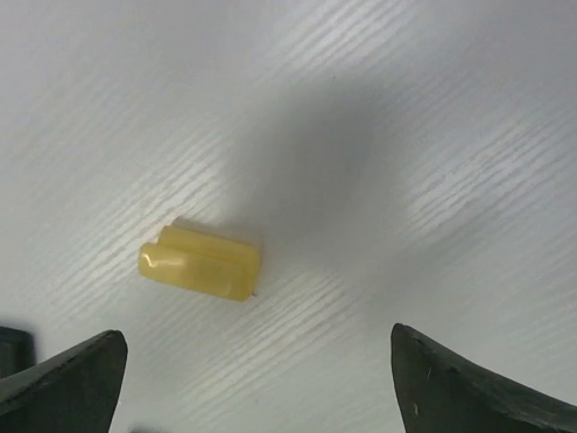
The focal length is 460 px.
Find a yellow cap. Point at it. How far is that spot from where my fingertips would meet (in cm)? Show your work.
Where the fingertips would meet: at (256, 338), depth ≈ 14.9 cm
Yellow cap: at (201, 260), depth ≈ 17.6 cm
Forward = object depth - fingertip depth = 17.6 - 14.9 = 2.7 cm
Right of the fingertips ≈ -2.2 cm
Down from the fingertips ≈ -2.6 cm
Total distance = √(forward² + right² + down²) = √(2.7² + (-2.2)² + (-2.6)²) = 4.3 cm
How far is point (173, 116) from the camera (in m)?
0.174
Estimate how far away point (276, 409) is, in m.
0.217
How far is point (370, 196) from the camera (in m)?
0.177
